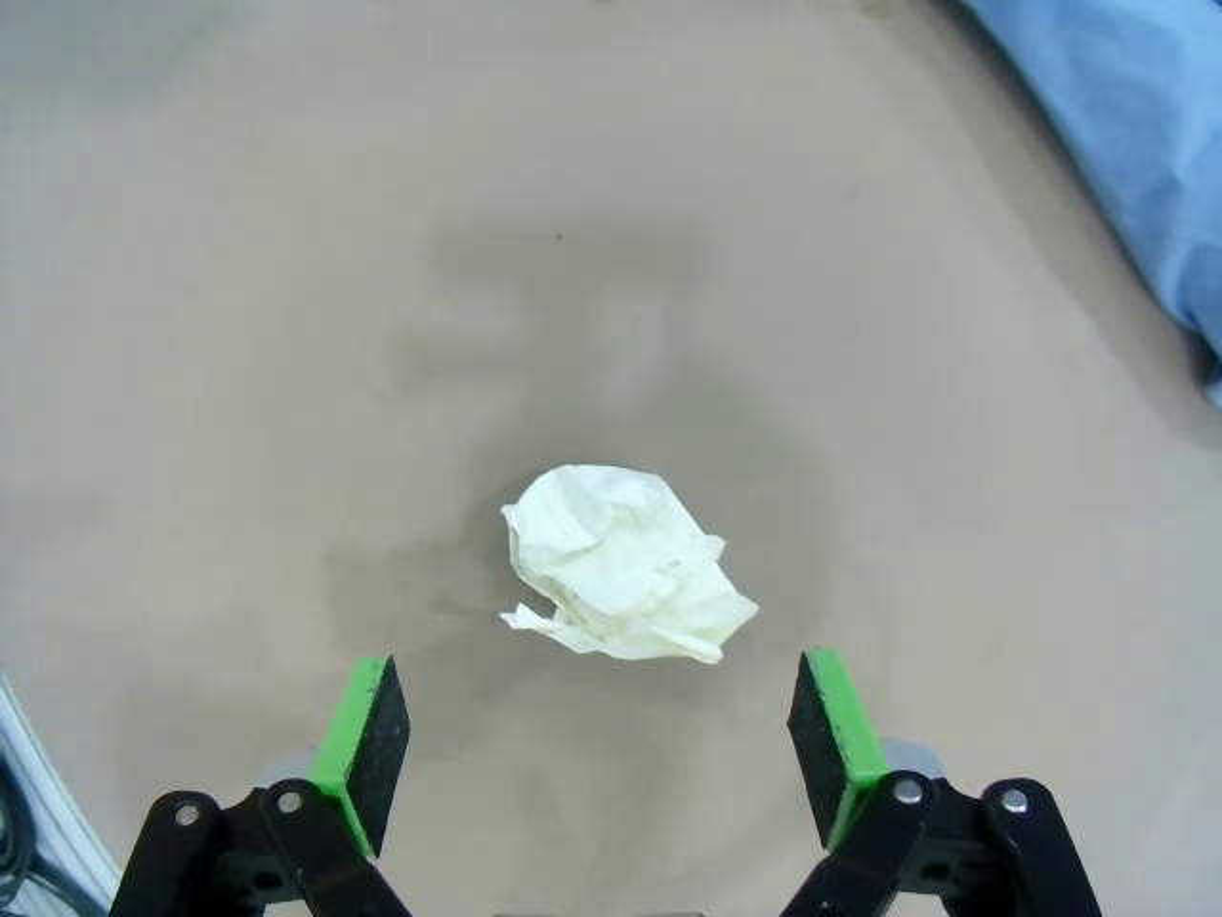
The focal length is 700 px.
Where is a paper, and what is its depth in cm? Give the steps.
Position in the image: (604, 539)
Edges: (511, 555), (719, 569)
Apparent span = sqrt((719 - 511)^2 + (569 - 555)^2) = 208 px
True span: about 5.8 cm
Distance from the camera = focal length * true span / apparent span = 700 * 5.8 / 208 = 19.5 cm
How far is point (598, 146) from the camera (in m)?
0.191
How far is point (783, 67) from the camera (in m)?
0.191
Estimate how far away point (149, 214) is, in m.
0.182
